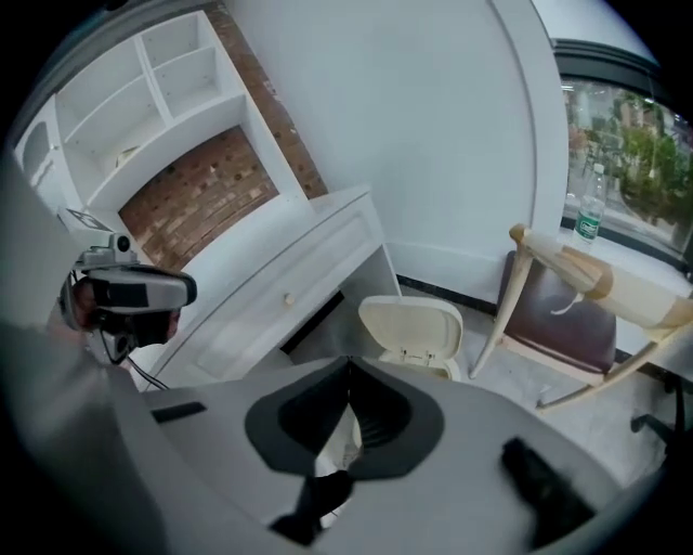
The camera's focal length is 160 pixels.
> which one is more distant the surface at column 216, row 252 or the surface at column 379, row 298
I think the surface at column 216, row 252.
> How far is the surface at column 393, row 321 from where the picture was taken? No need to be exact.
Maybe 305 millimeters.
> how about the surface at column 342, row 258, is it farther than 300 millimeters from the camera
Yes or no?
yes
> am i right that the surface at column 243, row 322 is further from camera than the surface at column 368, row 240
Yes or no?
no
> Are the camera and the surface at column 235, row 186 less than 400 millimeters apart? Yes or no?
no
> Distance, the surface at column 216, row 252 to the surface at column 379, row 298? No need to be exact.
Looks like 790 millimeters.
